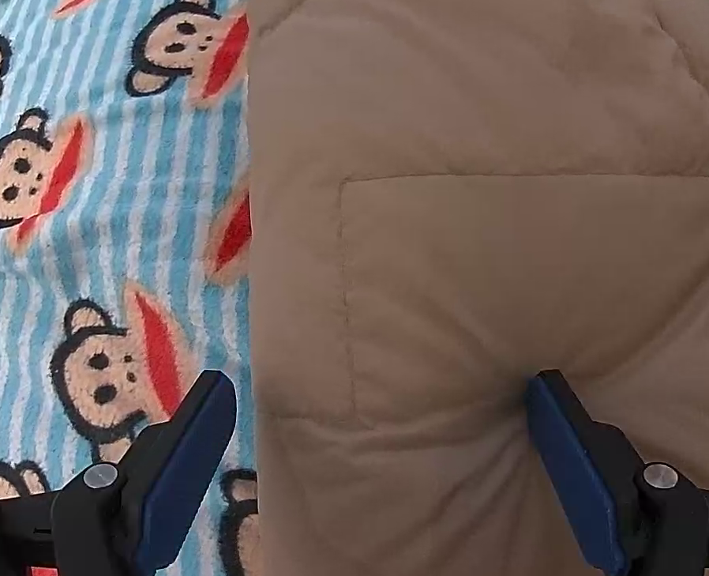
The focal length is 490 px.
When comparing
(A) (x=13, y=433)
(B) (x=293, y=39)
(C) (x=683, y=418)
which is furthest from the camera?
(A) (x=13, y=433)

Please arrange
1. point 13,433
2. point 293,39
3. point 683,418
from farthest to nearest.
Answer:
point 13,433, point 293,39, point 683,418

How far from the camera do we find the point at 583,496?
0.250 ft

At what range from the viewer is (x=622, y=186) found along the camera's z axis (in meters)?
0.108

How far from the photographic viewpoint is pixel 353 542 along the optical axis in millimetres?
112

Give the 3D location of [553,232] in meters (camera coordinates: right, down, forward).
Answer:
(0.047, -0.013, 0.108)

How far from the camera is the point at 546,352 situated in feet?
0.357

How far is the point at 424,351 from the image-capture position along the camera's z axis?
0.358 feet

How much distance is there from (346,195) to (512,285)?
0.045 meters

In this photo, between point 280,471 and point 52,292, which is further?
point 52,292

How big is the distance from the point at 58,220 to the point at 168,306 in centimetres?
7.1

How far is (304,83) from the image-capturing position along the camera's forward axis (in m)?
0.126

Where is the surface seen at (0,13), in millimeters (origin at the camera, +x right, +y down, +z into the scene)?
(-239, -173, 220)

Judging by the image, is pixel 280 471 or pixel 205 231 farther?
pixel 205 231

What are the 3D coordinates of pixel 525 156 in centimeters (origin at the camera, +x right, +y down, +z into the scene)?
(4.1, -3.2, 11.0)

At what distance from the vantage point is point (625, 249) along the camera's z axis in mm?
107

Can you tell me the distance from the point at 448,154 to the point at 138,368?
15.3cm

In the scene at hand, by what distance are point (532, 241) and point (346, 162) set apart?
0.161 feet

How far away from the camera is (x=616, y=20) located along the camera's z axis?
11.2 cm

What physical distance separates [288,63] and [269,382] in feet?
0.293

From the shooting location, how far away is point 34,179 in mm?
200

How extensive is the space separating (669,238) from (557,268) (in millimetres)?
35

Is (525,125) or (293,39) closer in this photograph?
(525,125)
